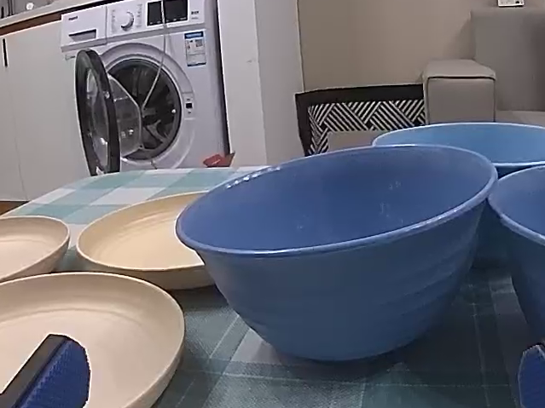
To bring the washing machine at (149, 73) to the horizontal middle of the image, push it to the right.
For the blue bowl at (344, 254) to get to the washing machine at (149, 73), it must be dragged across the image to the left.
Along the image's vertical axis, the blue bowl at (344, 254) is displaced from the washing machine at (149, 73) in this direction: down.
